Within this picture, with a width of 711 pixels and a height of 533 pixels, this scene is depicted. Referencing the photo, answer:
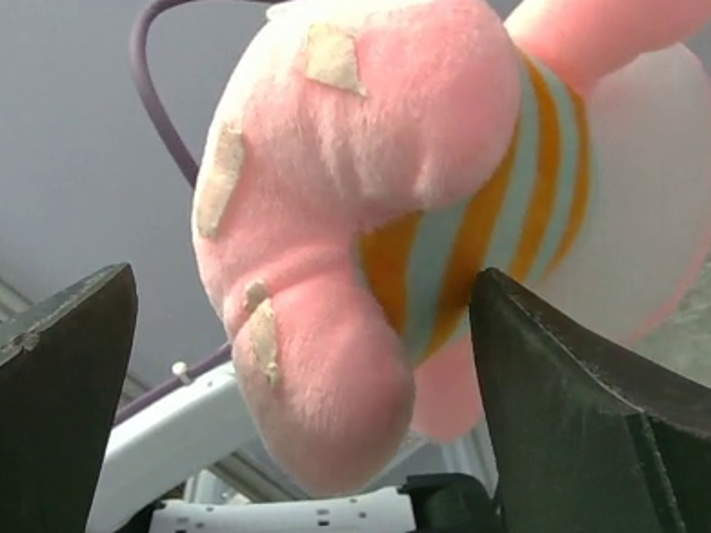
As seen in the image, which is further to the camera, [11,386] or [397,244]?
[397,244]

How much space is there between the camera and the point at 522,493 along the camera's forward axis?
0.114 meters

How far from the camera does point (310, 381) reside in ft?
0.425

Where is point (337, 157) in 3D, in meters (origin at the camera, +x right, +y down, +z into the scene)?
(-0.003, -0.019, 0.125)

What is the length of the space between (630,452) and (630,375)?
0.019 m

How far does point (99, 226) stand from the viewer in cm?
73.5

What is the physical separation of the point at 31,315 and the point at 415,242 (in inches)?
2.69

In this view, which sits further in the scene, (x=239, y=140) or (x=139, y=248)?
(x=139, y=248)

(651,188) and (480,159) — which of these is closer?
(480,159)

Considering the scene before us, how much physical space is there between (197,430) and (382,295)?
35.6 cm

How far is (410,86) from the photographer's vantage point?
115mm

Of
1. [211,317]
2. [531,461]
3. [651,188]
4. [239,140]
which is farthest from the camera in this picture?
[211,317]

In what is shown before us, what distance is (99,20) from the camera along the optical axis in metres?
0.643

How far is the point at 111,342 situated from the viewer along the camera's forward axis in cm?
13.4

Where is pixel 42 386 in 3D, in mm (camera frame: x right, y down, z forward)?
(-45, 17, 102)

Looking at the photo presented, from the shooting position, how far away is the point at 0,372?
0.090 m

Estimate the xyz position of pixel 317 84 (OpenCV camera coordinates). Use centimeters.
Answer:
(-0.7, -3.2, 12.2)

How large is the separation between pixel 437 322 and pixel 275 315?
0.036 metres

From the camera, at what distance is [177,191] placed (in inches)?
28.45

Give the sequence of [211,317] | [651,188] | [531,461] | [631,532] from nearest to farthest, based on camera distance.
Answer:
[631,532] < [531,461] < [651,188] < [211,317]

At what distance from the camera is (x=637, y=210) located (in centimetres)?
17.1

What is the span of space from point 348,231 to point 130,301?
0.158 feet

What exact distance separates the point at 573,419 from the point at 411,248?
5.5 centimetres
